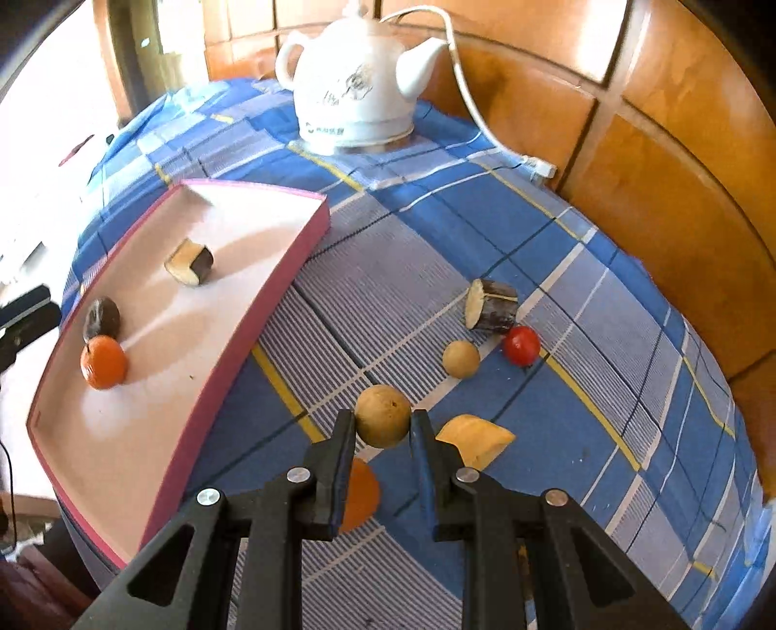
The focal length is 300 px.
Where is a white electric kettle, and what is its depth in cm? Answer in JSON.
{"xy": [356, 87], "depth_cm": 22.3}
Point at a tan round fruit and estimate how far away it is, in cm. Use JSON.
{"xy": [382, 415], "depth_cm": 11.8}
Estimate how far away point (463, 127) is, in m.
0.35
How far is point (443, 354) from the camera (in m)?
0.19
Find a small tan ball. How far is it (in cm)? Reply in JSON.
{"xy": [460, 358], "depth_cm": 17.3}
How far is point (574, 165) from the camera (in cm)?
27.1
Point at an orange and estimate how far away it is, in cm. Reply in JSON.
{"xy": [361, 492], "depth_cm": 12.5}
